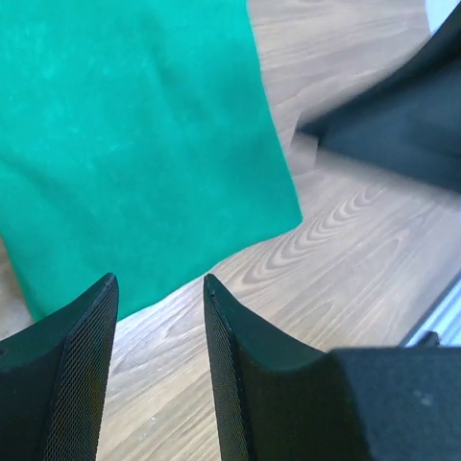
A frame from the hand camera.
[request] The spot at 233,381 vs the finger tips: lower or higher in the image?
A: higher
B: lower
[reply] B: lower
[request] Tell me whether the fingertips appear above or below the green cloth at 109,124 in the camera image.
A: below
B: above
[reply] A: below
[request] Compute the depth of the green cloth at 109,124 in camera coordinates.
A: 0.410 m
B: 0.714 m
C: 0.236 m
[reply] C: 0.236 m
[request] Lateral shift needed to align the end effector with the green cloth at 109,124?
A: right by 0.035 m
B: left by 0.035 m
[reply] B: left by 0.035 m
